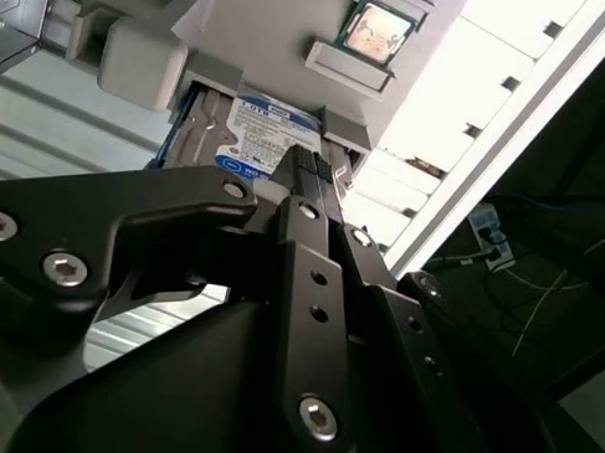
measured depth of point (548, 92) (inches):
13.5
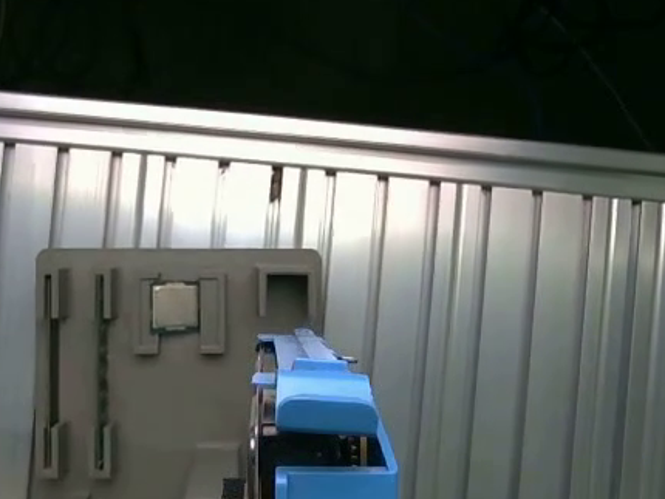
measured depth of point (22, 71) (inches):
48.4
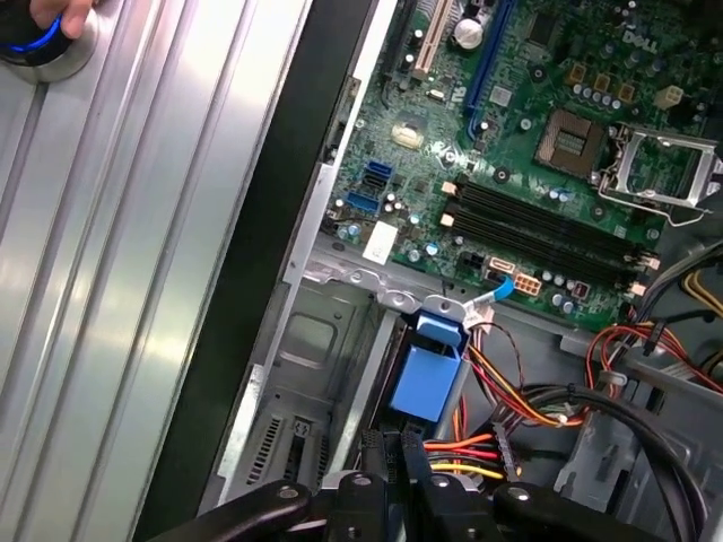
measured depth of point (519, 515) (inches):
4.0
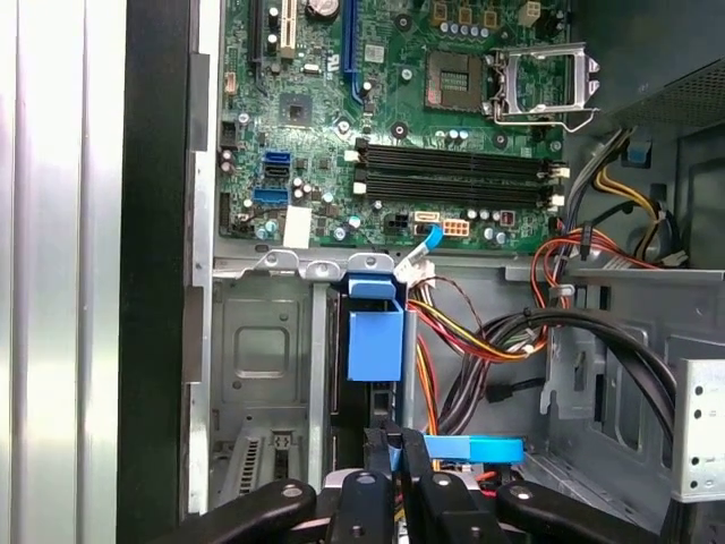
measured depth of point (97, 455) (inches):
12.2
